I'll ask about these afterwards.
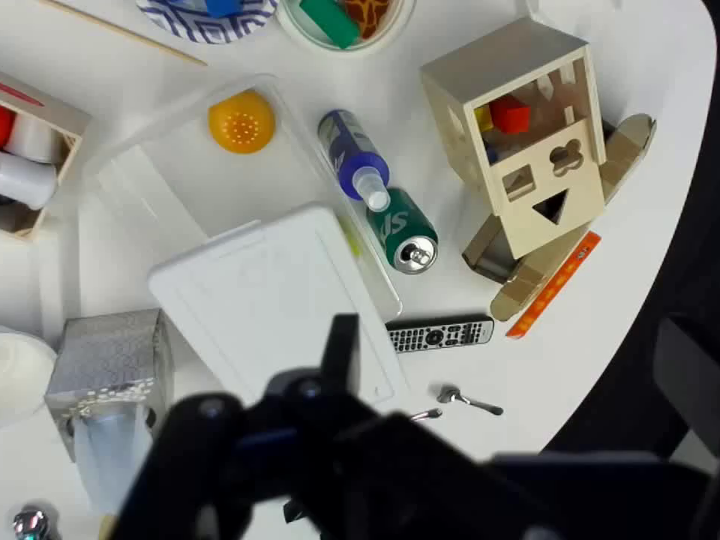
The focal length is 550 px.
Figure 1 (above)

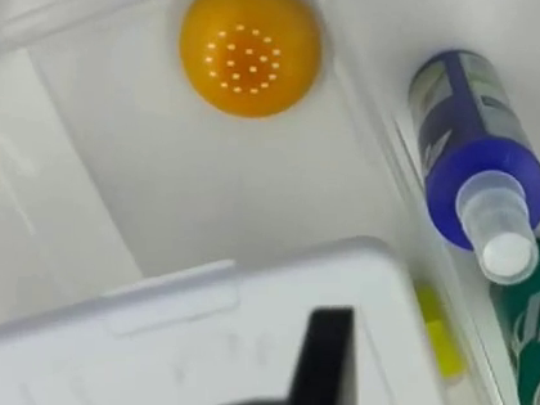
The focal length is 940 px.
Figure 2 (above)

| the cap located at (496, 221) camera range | 33.7 centimetres |
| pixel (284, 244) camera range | 54.4 centimetres |
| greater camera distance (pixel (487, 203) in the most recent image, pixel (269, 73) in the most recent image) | Pixel (269, 73) in the most recent image |
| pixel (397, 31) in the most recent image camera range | 49.0 centimetres |
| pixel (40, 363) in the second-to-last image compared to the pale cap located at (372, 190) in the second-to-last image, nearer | The pale cap located at (372, 190) in the second-to-last image |
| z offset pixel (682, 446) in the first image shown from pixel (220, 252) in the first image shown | 184.1 centimetres |
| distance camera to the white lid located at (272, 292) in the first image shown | 61.3 centimetres |
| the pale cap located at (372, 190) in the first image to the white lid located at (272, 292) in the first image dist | 18.1 centimetres |
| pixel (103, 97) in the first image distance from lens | 58.4 centimetres |
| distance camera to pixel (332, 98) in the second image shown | 50.7 centimetres |
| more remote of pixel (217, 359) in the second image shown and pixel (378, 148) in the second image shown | Pixel (378, 148) in the second image shown |
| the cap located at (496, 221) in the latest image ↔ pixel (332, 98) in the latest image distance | 18.7 centimetres |
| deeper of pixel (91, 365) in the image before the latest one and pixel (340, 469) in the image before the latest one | Pixel (91, 365) in the image before the latest one |
